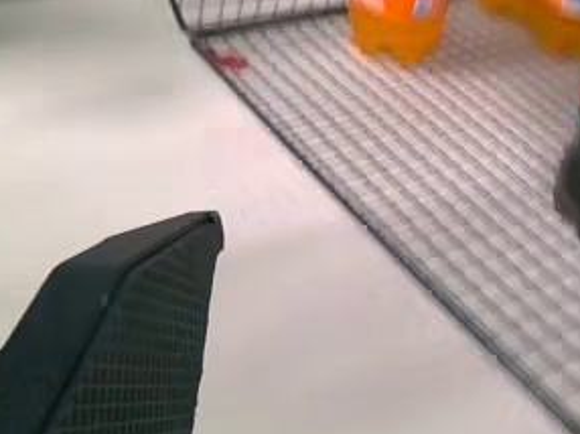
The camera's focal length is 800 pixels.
depth reading for point (x=384, y=278) - 0.343 metres.
point (x=467, y=114) distance from lens - 0.448 metres.
camera range to point (x=238, y=84) - 0.451 metres.
